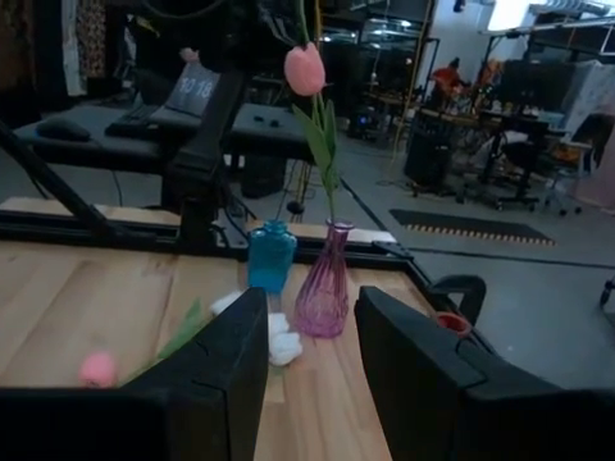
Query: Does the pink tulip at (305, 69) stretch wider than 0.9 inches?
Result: yes
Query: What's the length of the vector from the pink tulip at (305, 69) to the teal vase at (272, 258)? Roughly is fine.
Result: 10 inches
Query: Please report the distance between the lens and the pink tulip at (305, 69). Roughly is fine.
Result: 16 inches
